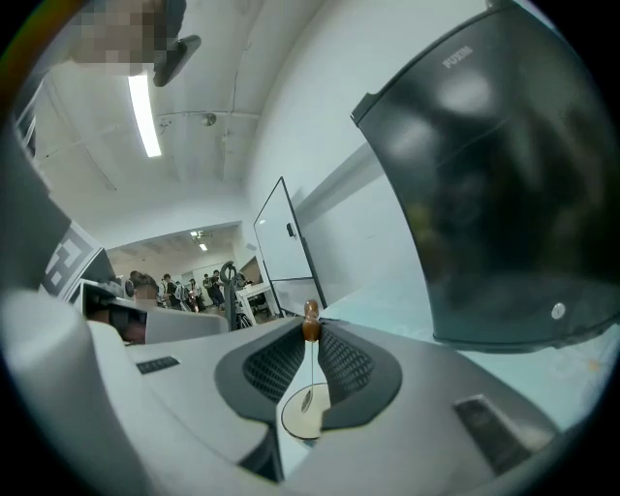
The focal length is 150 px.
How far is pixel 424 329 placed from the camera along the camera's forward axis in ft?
0.840

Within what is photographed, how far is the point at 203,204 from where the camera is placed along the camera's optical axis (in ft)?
7.796

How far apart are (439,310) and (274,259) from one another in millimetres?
1614

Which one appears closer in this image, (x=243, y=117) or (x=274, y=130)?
(x=274, y=130)

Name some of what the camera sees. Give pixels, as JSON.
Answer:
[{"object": "cup", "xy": [302, 417]}, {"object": "spoon", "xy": [310, 325]}]

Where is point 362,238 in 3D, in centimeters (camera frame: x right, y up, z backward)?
(36.2, 5.6, -101.3)

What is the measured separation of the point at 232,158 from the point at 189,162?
2.781 feet

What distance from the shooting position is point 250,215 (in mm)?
2704

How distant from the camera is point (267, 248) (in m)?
1.763

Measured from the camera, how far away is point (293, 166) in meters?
1.234

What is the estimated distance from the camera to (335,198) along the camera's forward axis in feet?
3.685

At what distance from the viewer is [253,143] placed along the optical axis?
6.229 ft

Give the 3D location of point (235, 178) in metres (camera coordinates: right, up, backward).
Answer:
(-1.609, 1.438, -2.734)

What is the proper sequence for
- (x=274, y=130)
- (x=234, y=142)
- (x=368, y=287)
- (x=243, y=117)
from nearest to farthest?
(x=368, y=287) < (x=274, y=130) < (x=243, y=117) < (x=234, y=142)

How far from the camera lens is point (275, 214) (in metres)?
1.376

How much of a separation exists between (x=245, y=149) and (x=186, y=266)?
14.172ft

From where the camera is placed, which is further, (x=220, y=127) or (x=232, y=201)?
(x=232, y=201)

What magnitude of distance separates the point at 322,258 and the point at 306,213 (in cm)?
48.0
